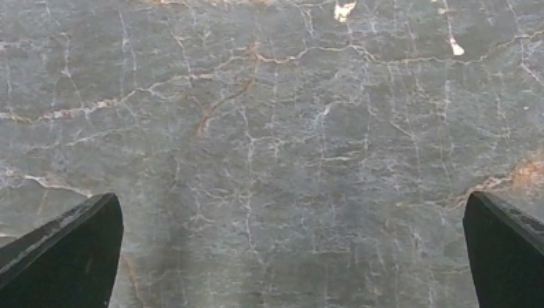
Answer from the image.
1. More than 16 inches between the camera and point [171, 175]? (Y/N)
N.
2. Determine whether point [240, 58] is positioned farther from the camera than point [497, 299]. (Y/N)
Y.
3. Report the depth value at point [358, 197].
8.6 inches.
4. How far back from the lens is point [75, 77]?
9.0 inches.
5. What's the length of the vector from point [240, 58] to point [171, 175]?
2.1 inches.
